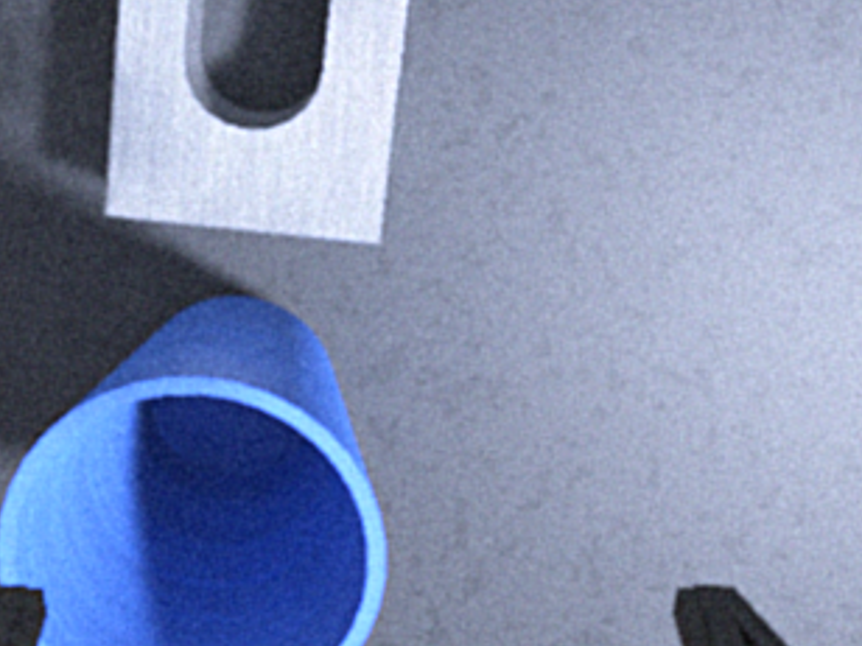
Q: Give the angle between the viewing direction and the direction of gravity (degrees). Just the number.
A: 17
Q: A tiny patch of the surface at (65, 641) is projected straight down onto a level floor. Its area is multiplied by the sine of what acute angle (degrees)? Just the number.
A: 8
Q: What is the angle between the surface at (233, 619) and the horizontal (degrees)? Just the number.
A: 83
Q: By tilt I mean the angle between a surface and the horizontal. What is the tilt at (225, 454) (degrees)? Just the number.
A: 0
